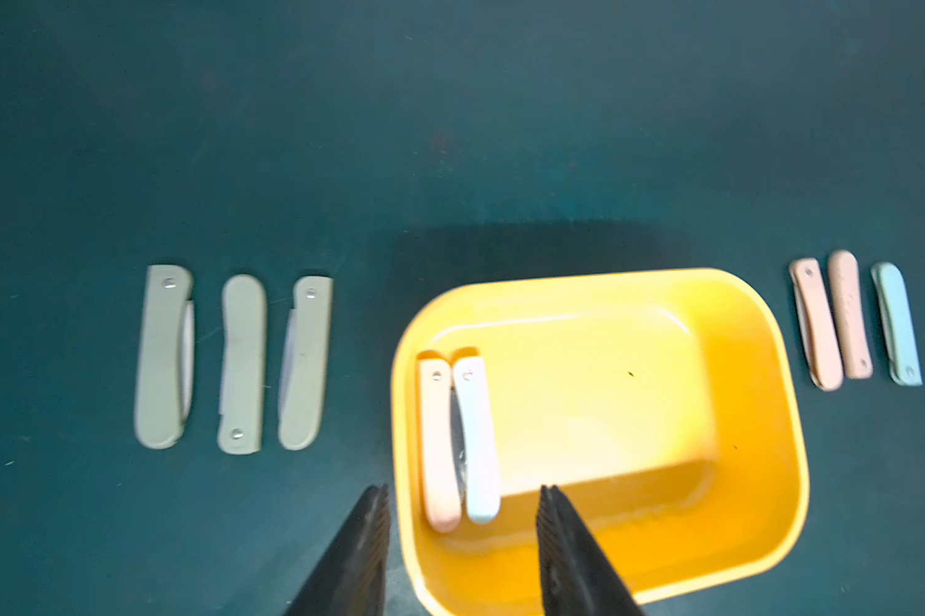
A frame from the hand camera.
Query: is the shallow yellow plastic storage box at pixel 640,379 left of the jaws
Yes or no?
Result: No
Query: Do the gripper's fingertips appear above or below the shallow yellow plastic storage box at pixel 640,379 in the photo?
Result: Below
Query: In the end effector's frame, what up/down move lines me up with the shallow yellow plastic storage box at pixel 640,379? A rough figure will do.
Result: Down by 11 cm
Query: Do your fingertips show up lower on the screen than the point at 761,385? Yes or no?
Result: Yes
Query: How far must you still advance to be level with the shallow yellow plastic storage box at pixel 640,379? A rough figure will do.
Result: Approx. 17 cm
